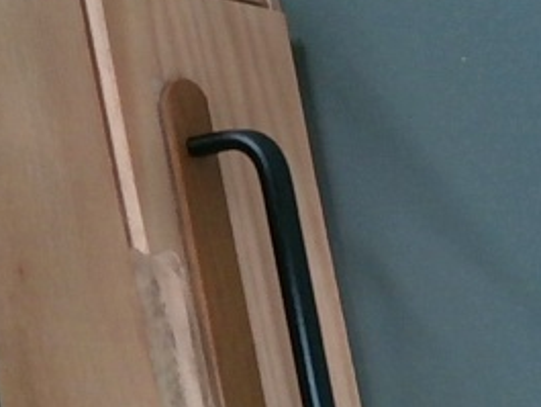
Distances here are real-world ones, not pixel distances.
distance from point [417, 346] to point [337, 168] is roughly 3.7 in
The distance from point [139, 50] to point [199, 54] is 1.6 in.
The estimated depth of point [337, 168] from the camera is 15.5 in.
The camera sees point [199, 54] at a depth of 11.5 in.
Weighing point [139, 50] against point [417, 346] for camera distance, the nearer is point [139, 50].
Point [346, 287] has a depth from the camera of 15.7 in.
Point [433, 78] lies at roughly 14.5 in from the camera.
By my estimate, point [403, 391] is 15.5 in from the camera.
